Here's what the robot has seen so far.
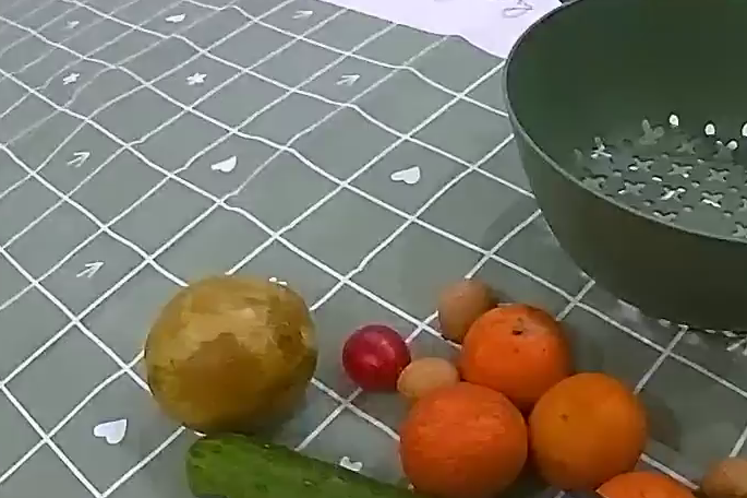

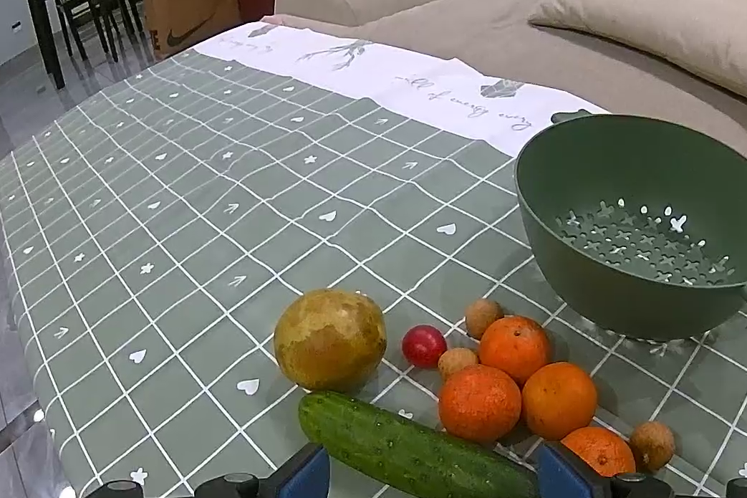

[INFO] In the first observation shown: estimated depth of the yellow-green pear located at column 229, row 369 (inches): 11.4
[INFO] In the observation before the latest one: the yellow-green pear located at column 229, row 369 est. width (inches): 2.6
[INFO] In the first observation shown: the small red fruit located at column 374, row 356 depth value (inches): 12.6
